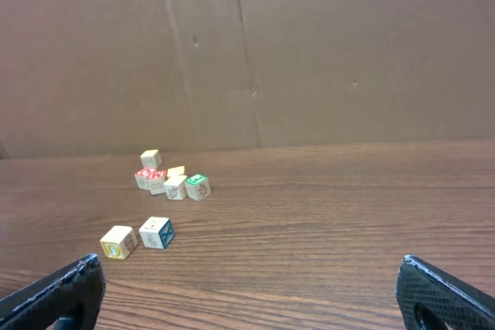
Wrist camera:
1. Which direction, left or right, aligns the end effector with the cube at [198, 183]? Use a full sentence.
The lateral correction needed for the cube at [198, 183] is to the left.
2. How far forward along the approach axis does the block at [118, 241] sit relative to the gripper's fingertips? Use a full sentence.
The remaining forward travel before the fingers are even with the block at [118, 241] is 235 millimeters.
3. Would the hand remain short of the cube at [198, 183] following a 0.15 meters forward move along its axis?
Yep.
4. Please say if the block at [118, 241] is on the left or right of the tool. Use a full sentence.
To line up with the block at [118, 241], the gripper must shift left.
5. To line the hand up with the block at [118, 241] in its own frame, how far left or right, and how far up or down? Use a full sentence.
In the tool frame, pointing the fingers straight at the block at [118, 241] calls for a shift of 167 millimeters to the left and 183 millimeters down.
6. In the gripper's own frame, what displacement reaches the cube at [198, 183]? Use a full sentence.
The hand-frame displacement from the fingertips to the cube at [198, 183] is 83 millimeters to the left, 166 millimeters down and 358 millimeters forward.
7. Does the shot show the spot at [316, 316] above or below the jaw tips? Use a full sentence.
The spot at [316, 316] appears below the jaw tips in the shot.
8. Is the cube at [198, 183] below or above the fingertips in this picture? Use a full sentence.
In the picture, the cube at [198, 183] is above the fingertips.
